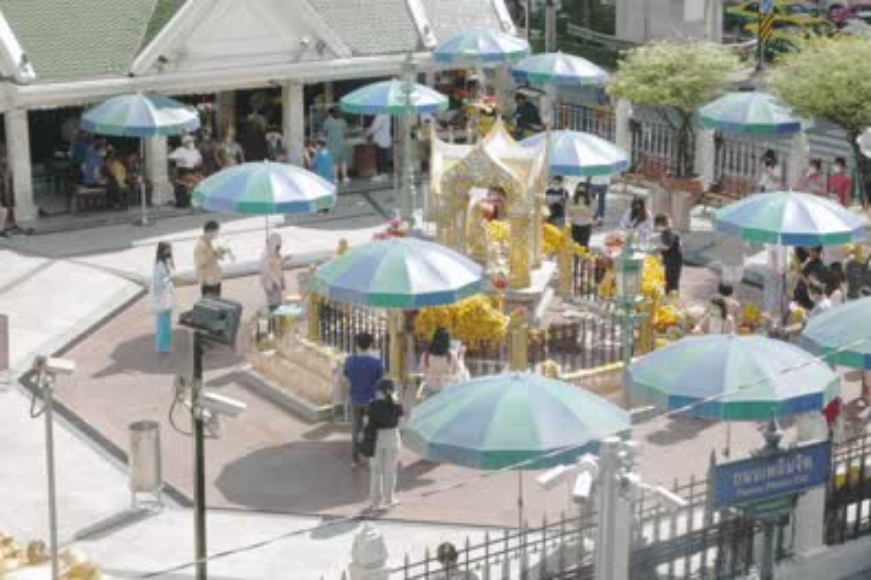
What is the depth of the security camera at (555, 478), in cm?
1254.7
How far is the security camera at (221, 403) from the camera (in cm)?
1309.4
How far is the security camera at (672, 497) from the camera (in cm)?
1253.1
